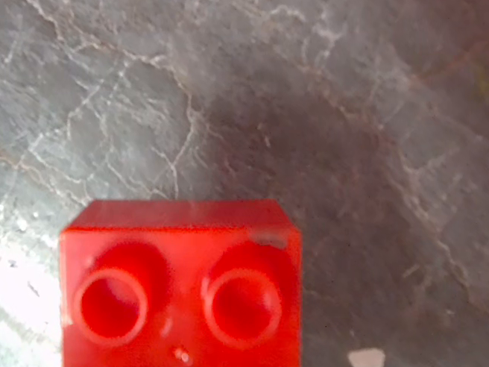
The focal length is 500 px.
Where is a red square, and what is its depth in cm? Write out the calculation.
Location: (180, 277)
Edge pixels: (62, 342), (300, 342)
Size in the image = 300 - 62 = 238 px
Actual size ≈ 3.1 cm
Depth = focal length · actual size / size in the image = 500 · 3.1 / 238 = 6.5 cm
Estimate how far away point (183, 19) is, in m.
0.12
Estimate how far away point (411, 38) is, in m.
0.12
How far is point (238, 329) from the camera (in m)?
0.06
